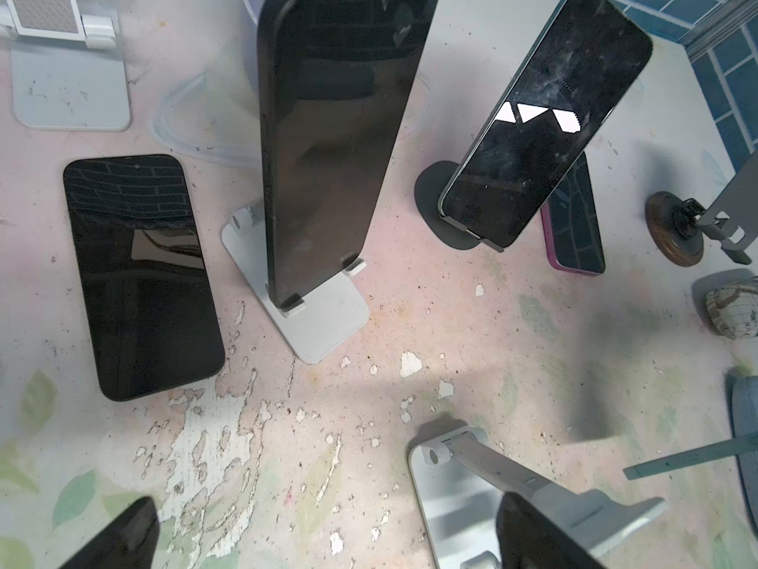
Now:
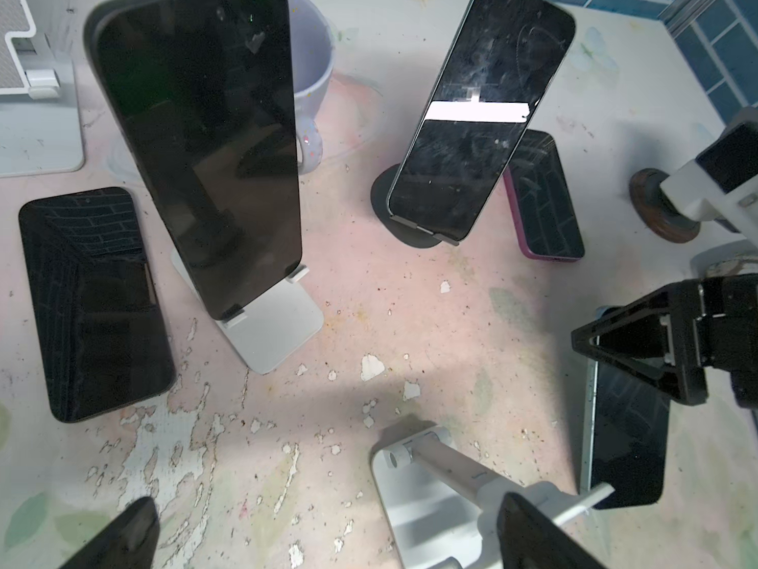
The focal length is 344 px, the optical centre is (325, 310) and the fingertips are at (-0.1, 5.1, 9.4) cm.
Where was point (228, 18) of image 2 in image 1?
[389, 9]
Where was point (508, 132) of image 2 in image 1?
[570, 147]
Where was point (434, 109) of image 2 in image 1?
[502, 114]
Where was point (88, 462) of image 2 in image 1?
[136, 442]
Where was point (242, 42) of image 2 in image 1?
[390, 33]
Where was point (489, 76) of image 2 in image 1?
[562, 89]
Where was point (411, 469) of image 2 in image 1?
[448, 466]
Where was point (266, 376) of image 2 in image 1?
[312, 366]
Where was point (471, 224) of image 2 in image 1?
[518, 233]
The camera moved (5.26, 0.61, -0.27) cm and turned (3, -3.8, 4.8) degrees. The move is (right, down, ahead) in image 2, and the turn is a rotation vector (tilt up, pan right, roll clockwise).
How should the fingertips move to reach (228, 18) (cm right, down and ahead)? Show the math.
In image 1: (389, 9)
Lens distortion: small
With the camera's turn undone = (389, 9) rotated by (-3, 3.8, -4.8) degrees = (386, 31)
Parallax in x = 386 − 228 = 158 px
Pixels from centre = 386 − 325 = 61 px
Depth = (focal length × move right − pixels from centre × move ahead) ÷ parallax = (344 × 5.26 − 61 × (-0.27)) ÷ 158 = (1809.44 − (-16.47)) ÷ 158 = 1825.91 ÷ 158 = 11.6 cm
Right of the camera ≈ -3.3 cm
Down from the camera ≈ -9.2 cm
From the fingertips = (right, down, depth) − fingertips = (-3.3, -9.2, 11.6) − (-0.1, 5.1, 9.4) = (-3.2, -14.3, 2.2) cm
Is that point where the fingertips would close? no
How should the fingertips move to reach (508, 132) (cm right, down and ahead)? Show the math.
In image 1: (570, 147)
Lens distortion: small
With the camera's turn undone = (570, 147) rotated by (-3, 3.8, -4.8) degrees = (585, 140)
Parallax in x = 585 − 508 = 77 px
Pixels from centre = 585 − 325 = 260 px
Depth = (focal length × move right − pixels from centre × move ahead) ÷ parallax = (344 × 5.26 − 260 × (-0.27)) ÷ 77 = (1809.44 − (-70.2)) ÷ 77 = 1879.64 ÷ 77 = 24.4 cm
Right of the camera ≈ 13.1 cm
Down from the camera ≈ -11.8 cm
From the fingertips = (right, down, depth) − fingertips = (13.1, -11.8, 24.4) − (-0.1, 5.1, 9.4) = (13.2, -16.9, 15.0) cm
Is that point where the fingertips would close? no
